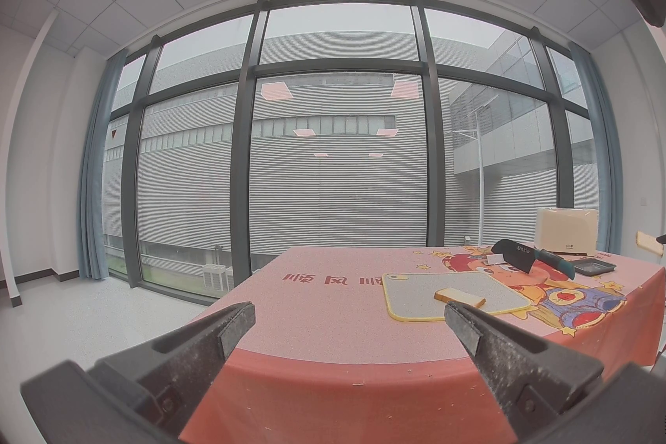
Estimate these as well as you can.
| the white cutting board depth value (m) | 0.348 |
